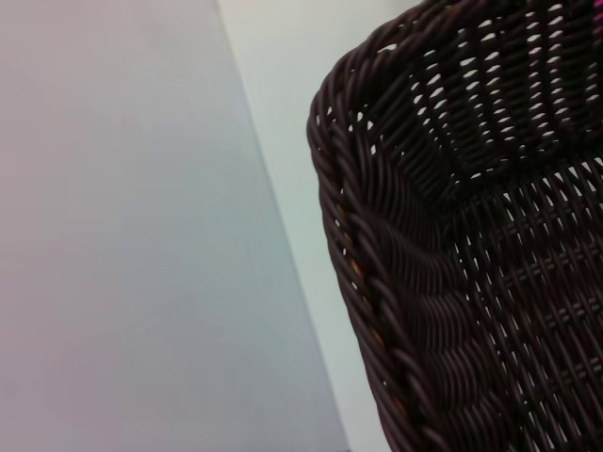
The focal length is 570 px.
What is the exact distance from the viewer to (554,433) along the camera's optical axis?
32.9 centimetres

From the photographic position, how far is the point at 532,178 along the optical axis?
0.376 m

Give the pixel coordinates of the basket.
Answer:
[414, 283]

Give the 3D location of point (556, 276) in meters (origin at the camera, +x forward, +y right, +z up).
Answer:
(0.357, 0.161, -0.030)

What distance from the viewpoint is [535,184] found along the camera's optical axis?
1.229 ft

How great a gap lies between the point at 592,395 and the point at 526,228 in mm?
106

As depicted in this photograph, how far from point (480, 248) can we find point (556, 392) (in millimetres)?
96

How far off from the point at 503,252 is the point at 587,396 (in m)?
0.096

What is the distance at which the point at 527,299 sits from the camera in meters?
0.358

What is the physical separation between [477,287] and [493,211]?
5.2cm

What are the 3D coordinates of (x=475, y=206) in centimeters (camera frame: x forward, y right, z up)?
(38.1, 11.9, 1.4)

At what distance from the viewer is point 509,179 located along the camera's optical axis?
378 millimetres

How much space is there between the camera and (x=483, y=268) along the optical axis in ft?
1.213

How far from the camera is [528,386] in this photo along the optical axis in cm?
33.9

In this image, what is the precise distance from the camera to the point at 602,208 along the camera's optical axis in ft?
1.183
